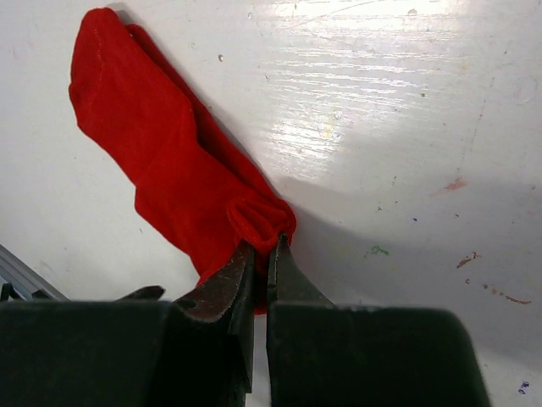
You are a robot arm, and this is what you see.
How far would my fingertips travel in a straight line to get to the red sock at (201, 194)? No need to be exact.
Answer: Estimated at 4 centimetres.
